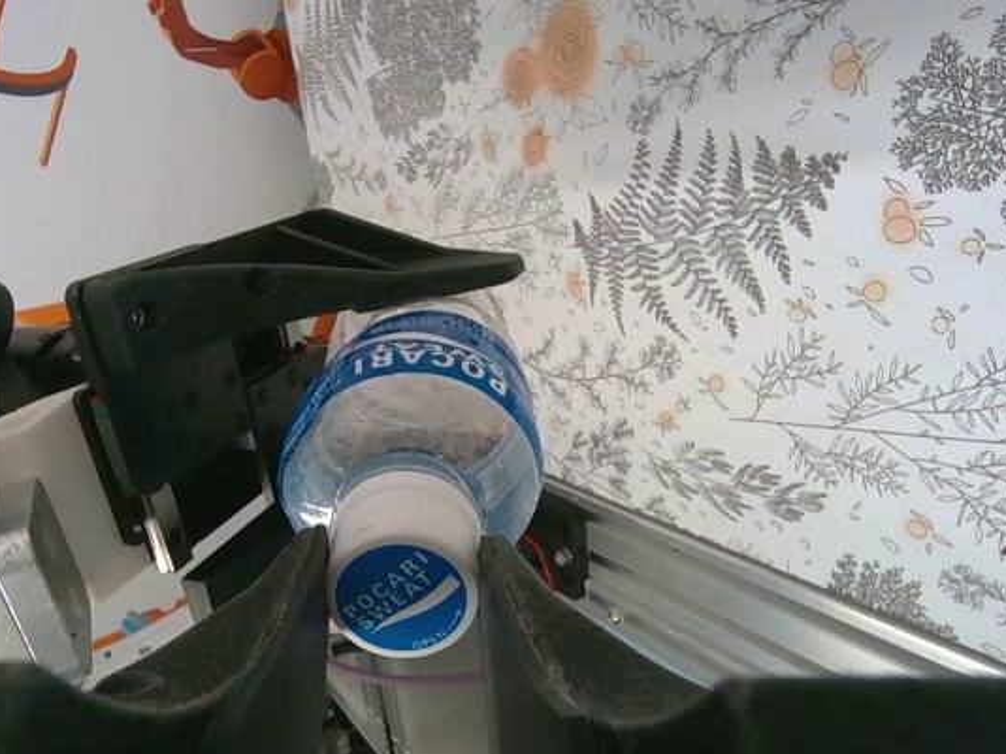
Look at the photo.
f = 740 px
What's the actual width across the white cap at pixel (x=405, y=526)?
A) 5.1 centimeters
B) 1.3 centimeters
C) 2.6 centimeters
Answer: C
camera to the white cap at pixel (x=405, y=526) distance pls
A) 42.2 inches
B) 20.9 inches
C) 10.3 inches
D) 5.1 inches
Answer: D
